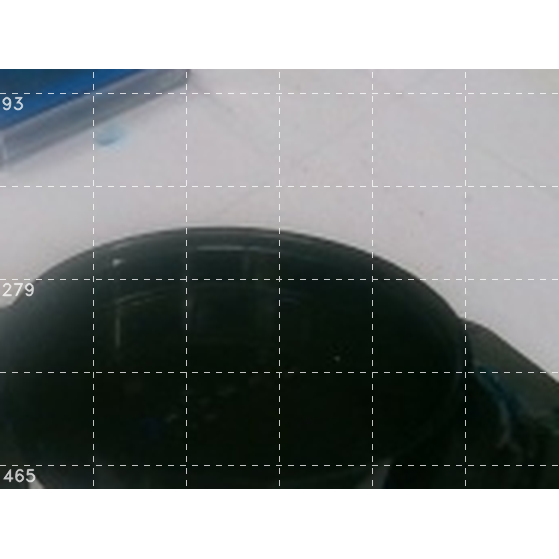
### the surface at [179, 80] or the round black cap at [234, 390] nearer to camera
The round black cap at [234, 390]

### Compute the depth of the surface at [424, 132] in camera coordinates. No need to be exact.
29 centimetres

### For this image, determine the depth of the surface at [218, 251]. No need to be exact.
12 centimetres

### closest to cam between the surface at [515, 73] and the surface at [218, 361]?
The surface at [218, 361]

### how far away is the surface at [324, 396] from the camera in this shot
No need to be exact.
10 centimetres

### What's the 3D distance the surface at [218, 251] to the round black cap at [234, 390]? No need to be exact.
3 centimetres

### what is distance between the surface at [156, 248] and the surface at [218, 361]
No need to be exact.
2 centimetres

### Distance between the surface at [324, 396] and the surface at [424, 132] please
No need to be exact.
20 centimetres

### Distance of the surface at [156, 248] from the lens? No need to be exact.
12 centimetres

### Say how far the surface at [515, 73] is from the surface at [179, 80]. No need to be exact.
16 centimetres

